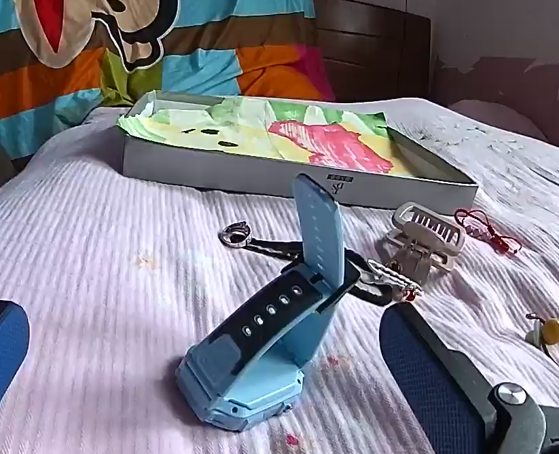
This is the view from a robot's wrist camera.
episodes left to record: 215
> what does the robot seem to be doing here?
probably picking up small items, maybe to put in the box
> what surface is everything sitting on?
a bed with a pale striped cover
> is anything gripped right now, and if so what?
nothing, the jaws look open
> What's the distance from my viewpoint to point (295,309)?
Somewhere near 148 mm.
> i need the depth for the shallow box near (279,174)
About 339 mm.
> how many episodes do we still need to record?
There are 215 episodes left to record.
